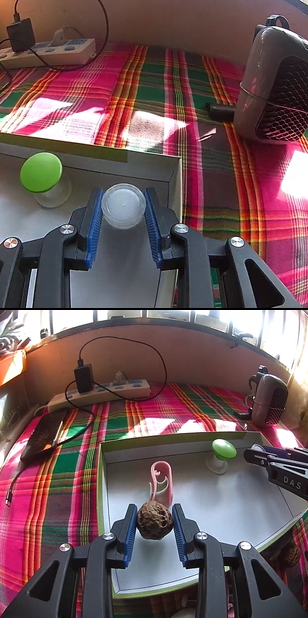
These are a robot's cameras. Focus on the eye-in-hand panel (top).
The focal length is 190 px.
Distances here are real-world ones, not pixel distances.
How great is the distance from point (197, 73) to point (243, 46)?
0.159m

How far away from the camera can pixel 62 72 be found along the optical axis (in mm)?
257

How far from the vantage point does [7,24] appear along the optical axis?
0.934 ft

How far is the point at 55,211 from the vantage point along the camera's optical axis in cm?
12.6

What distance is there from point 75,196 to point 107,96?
0.452ft

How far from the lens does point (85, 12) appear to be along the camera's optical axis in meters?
0.296

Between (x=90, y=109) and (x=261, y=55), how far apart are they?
19.3 cm

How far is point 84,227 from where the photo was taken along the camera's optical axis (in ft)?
0.256

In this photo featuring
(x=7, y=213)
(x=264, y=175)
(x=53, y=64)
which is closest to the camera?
(x=7, y=213)

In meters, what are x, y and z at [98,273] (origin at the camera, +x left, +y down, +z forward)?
(0.034, 0.083, 0.105)

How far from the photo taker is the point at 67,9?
0.941ft

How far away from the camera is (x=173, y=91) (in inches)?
9.75

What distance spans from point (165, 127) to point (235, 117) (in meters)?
0.084

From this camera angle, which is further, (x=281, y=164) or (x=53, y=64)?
(x=53, y=64)

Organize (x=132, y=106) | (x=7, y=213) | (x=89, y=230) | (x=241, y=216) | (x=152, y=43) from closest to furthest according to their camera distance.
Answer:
1. (x=89, y=230)
2. (x=7, y=213)
3. (x=241, y=216)
4. (x=132, y=106)
5. (x=152, y=43)

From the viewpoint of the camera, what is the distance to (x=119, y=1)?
280 mm

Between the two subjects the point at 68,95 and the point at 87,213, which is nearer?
the point at 87,213

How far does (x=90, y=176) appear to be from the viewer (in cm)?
14.8

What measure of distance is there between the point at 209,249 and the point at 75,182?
115mm

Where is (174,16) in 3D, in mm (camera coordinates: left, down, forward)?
(-54, -271, 301)

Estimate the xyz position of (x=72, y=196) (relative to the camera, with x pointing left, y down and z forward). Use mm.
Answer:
(64, 35, 136)

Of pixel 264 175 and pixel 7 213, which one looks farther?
pixel 264 175

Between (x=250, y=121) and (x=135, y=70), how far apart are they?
189 mm
